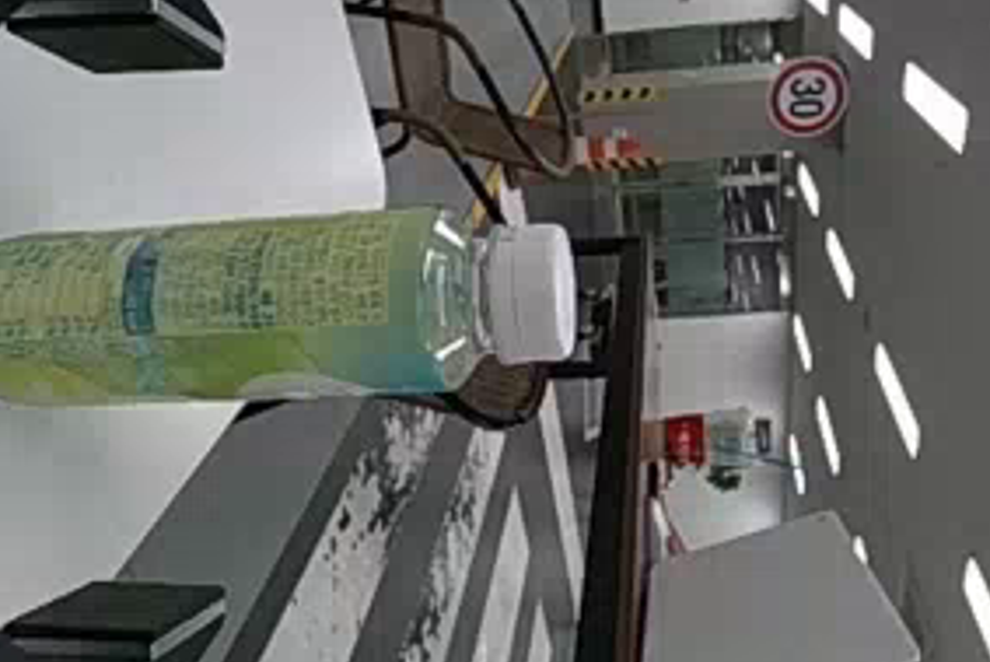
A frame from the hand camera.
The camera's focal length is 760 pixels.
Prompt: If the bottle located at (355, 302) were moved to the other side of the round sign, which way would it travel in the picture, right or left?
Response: right

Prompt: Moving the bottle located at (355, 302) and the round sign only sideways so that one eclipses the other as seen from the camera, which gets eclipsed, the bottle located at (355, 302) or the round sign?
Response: the round sign

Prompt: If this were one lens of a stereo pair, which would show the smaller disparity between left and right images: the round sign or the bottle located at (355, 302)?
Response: the round sign

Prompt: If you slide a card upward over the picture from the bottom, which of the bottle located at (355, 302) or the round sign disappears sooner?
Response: the bottle

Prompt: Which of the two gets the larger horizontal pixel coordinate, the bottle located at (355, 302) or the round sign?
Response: the round sign

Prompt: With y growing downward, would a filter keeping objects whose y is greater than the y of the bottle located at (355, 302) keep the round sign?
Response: no

